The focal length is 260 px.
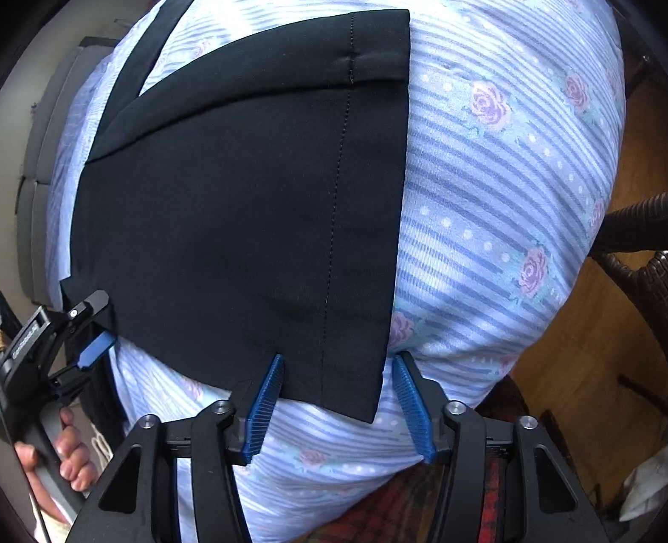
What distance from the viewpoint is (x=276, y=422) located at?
114mm

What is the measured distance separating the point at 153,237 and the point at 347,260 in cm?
11.6

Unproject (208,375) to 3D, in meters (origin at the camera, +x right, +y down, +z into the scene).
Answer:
(-0.069, 0.057, 0.123)

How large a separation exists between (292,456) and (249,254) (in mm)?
110

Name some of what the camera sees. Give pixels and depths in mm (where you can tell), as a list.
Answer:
- pants (232, 215): 103 mm
- sheet (482, 198)

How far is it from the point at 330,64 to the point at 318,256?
0.079 metres

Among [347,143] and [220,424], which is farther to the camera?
[347,143]

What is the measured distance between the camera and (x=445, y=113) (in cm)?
7.4

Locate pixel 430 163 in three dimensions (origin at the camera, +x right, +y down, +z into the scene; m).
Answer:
(0.033, -0.037, 0.080)

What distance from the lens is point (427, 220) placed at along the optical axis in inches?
3.28

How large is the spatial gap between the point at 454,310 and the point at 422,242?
0.028 meters

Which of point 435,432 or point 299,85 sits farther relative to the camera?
point 299,85

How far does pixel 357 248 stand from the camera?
9.1cm

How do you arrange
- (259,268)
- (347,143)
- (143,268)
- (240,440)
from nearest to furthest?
1. (240,440)
2. (347,143)
3. (259,268)
4. (143,268)

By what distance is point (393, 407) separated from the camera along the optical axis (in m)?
0.101

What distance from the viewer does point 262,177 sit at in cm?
9.6

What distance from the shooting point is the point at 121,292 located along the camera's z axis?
0.462 ft

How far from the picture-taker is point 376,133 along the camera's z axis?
0.081m
